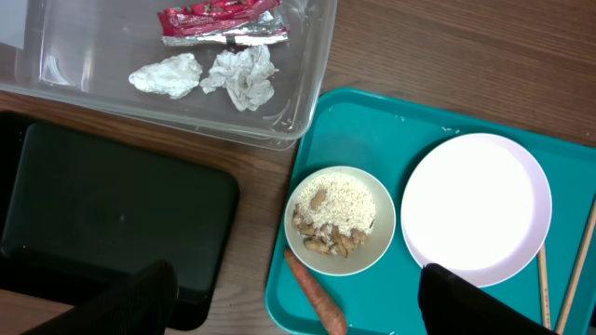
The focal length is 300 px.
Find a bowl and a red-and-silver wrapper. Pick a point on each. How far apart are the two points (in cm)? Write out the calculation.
Bowl: at (330, 264), depth ≈ 33.9 cm
Red-and-silver wrapper: at (243, 22), depth ≈ 30.9 cm
Gap across the image ≈ 27.3 cm
Depth gap = 33.9 - 30.9 = 3.0 cm
Total distance = √(gap across the image² + depth gap²) = √(27.3² + 3.0²) = 27.5 cm
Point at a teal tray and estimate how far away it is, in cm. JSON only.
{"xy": [373, 133], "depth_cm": 36.4}
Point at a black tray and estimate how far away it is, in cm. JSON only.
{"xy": [113, 206], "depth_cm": 35.5}
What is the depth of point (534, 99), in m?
0.373
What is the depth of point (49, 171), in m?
0.349
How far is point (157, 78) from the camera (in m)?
0.309
